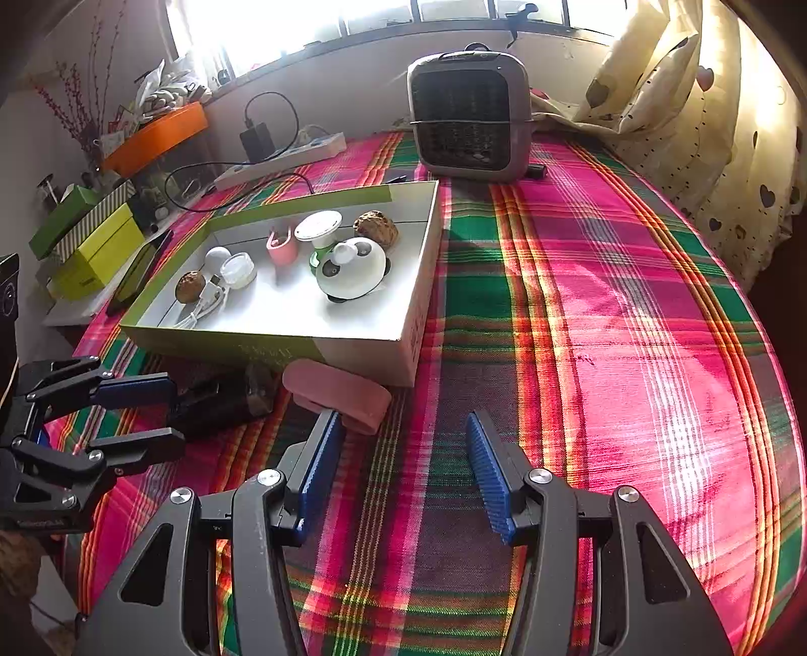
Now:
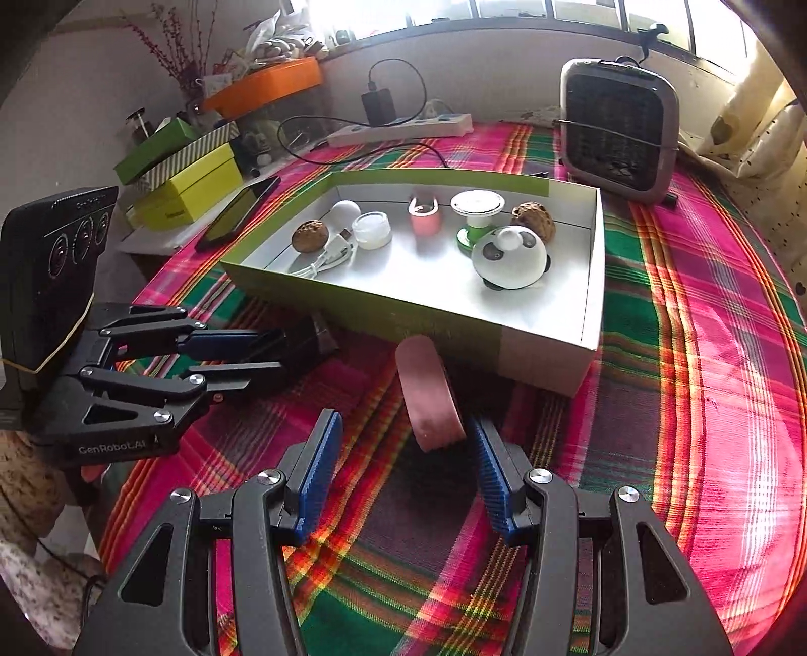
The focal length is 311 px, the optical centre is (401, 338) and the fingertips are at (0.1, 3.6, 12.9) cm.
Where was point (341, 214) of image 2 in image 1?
[212, 261]
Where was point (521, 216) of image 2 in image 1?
[359, 227]
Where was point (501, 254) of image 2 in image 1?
[337, 269]
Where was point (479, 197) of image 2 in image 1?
[319, 218]
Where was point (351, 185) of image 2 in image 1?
[225, 230]
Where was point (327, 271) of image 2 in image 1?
[204, 318]
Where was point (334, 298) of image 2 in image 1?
[210, 343]
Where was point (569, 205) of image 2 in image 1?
[413, 203]
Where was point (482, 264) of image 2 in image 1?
[324, 282]
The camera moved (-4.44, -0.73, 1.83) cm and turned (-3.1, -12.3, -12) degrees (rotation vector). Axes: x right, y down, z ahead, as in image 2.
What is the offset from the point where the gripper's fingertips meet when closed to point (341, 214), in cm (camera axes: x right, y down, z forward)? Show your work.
Same point in image 1: (212, 261)
Lens distortion: too large to triangulate
Depth: about 23.0 cm
Right of the camera: about -4.8 cm
Down from the camera: about -9.9 cm
From the fingertips = (right, down, depth) - fingertips = (-4.8, -9.9, 23.0) - (0.1, 3.6, 12.9) = (-4.9, -13.5, 10.1) cm
Between the fingers? no
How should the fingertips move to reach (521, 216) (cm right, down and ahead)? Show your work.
Same point in image 1: (359, 227)
Lens distortion: too large to triangulate
Depth: about 17.5 cm
Right of the camera: about 7.6 cm
Down from the camera: about -7.7 cm
From the fingertips = (right, down, depth) - fingertips = (7.6, -7.7, 17.5) - (0.1, 3.6, 12.9) = (7.5, -11.3, 4.6) cm
Between the fingers? no
